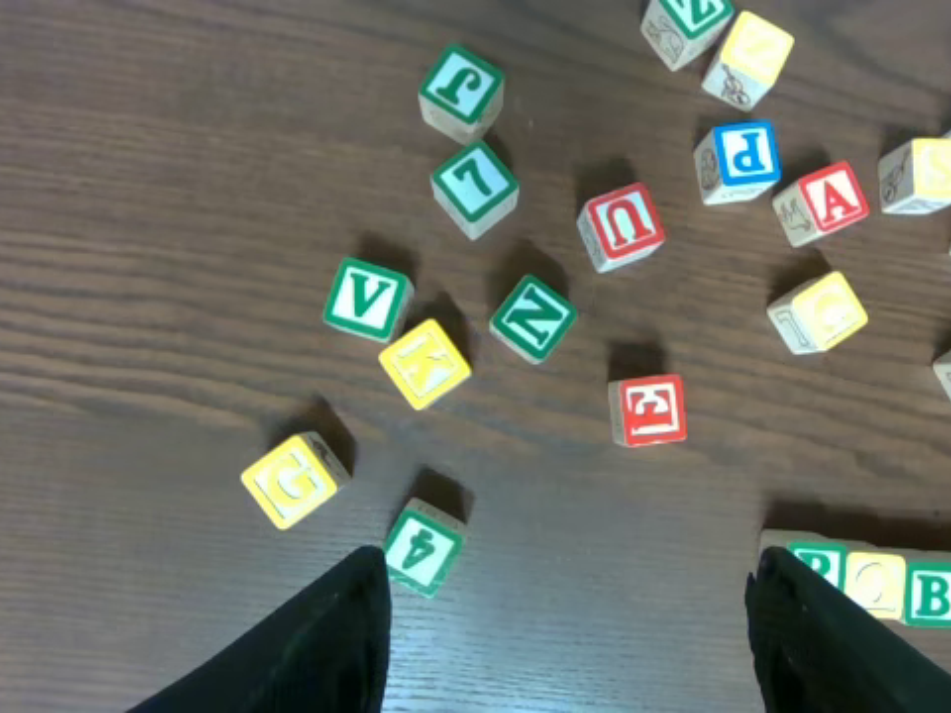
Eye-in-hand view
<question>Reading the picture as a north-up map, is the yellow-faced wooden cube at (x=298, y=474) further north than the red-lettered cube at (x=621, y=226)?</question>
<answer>No.</answer>
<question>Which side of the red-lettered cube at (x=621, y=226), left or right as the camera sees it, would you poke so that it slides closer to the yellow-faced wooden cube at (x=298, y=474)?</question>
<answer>Right.</answer>
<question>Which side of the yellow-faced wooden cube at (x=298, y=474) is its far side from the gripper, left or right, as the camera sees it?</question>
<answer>Left.</answer>
